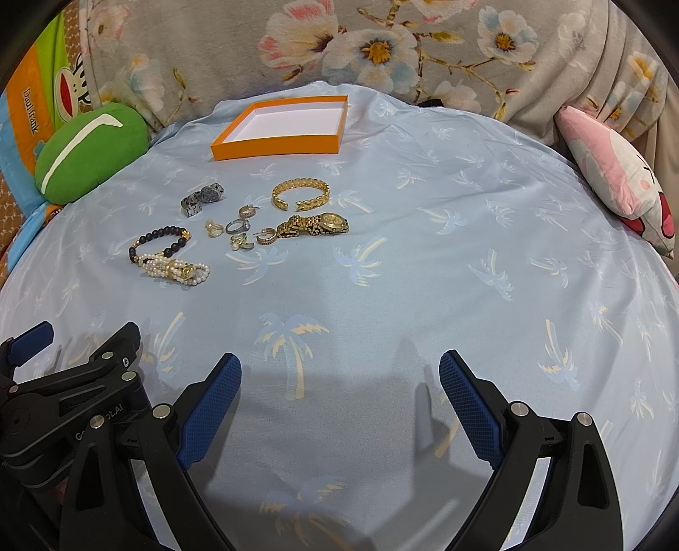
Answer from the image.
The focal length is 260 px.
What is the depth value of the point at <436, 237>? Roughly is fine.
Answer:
Maybe 21 centimeters.
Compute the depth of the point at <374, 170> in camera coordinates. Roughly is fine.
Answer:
It's roughly 31 centimeters from the lens.
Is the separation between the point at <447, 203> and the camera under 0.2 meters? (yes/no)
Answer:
no
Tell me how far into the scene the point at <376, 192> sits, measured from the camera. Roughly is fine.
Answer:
Roughly 27 centimeters from the viewpoint.
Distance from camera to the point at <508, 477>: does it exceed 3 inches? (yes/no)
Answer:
no
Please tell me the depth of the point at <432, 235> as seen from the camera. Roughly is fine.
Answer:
It's roughly 22 centimeters from the lens.
